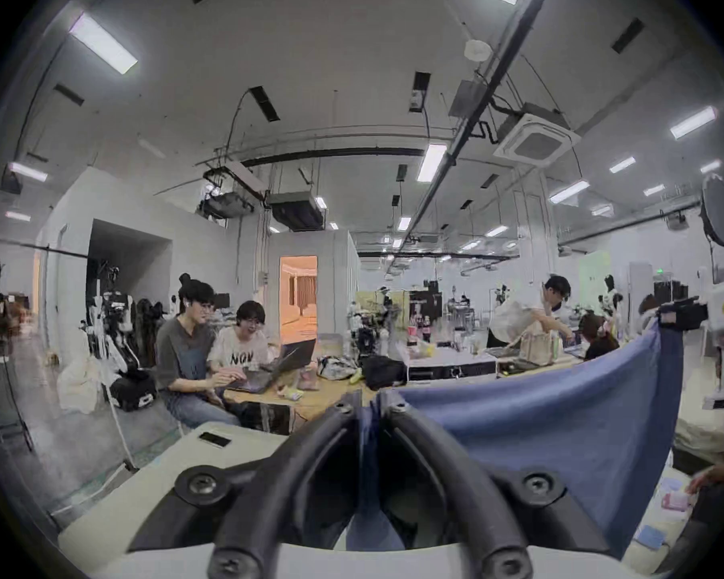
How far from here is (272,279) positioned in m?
6.139

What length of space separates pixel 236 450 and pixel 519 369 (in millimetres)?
1643

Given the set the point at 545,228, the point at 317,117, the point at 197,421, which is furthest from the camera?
the point at 545,228

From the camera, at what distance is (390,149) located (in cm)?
332.1

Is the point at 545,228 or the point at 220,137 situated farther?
the point at 545,228

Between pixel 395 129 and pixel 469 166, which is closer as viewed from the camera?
pixel 395 129

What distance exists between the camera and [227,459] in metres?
0.643

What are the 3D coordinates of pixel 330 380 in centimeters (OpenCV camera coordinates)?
(-18.8, 53.3, 126.7)

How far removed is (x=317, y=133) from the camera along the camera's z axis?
4.508 meters

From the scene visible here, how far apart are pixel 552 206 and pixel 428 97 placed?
5.011 meters

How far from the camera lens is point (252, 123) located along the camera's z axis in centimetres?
402.9

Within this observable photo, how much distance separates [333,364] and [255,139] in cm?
585.1

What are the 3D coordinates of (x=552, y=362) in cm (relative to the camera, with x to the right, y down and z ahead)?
(134.9, 51.6, 119.0)

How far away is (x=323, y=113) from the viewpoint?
3958mm

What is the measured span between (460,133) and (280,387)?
3882 mm

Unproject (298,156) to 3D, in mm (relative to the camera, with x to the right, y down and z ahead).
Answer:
(-1103, -2302, 3440)

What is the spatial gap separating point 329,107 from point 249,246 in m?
3.974

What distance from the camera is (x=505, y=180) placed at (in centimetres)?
589.0

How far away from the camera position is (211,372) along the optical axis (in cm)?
123.8

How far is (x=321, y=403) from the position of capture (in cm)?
99.4

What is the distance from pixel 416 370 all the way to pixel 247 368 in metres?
1.070

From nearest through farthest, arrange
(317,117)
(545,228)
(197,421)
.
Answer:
(197,421) < (317,117) < (545,228)
